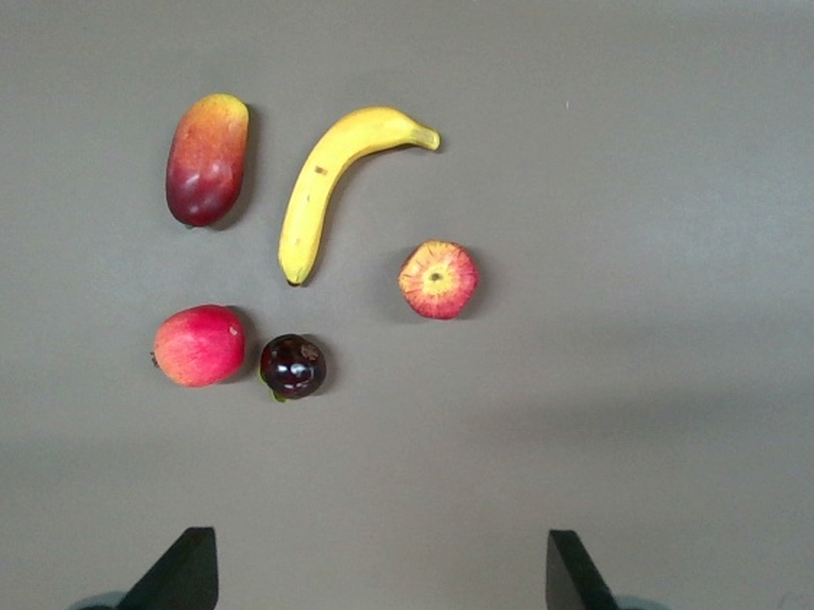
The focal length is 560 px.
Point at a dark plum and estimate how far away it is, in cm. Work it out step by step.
Location: (291, 369)
Endpoints: (273, 340), (311, 393)
Size in the image = √((311 − 273)² + (393 − 340)²) = 65 px
True size ≈ 5.9 cm
Distance from the camera = focal length × true size ÷ size in the image = 560 × 5.9 ÷ 65 = 50.8 cm
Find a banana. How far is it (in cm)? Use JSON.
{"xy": [369, 130], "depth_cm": 49.8}
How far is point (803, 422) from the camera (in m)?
0.534
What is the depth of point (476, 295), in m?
0.540
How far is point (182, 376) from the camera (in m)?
0.502
